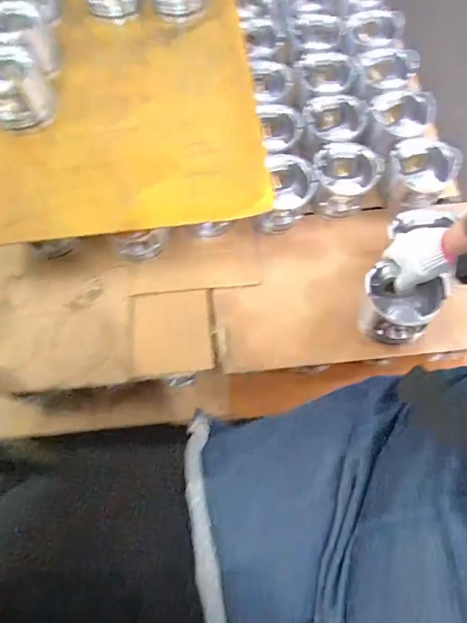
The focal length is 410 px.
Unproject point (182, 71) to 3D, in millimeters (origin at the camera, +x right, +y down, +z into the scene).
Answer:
(-97, -460, 784)

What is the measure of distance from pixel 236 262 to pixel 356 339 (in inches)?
9.83

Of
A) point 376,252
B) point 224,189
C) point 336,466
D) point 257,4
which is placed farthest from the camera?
point 257,4

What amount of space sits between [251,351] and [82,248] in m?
0.35

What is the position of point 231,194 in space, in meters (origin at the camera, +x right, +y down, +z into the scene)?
(-0.004, -0.190, 0.665)

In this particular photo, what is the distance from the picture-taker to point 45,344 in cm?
66.8

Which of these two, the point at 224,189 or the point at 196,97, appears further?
the point at 196,97

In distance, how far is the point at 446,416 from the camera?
282 millimetres

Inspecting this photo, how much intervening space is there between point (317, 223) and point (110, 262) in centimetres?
39.0

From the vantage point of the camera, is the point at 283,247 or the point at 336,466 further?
the point at 283,247

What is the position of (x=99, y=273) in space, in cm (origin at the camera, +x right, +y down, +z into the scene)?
(-23.7, -6.8, 72.4)

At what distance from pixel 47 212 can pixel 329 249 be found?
491mm

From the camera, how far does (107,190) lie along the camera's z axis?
67.7 centimetres

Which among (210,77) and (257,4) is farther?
(257,4)

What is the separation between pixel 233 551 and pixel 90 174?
23.99 inches

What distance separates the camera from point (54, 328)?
684 millimetres

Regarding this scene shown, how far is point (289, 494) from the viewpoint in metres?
0.32

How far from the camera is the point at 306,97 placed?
0.78m

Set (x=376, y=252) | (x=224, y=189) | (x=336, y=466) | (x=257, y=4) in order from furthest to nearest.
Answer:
(x=257, y=4) → (x=376, y=252) → (x=224, y=189) → (x=336, y=466)

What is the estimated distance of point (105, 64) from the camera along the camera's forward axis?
0.75m

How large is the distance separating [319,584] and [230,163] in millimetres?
613

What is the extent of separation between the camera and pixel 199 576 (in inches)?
11.92

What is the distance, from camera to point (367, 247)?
75.3 centimetres
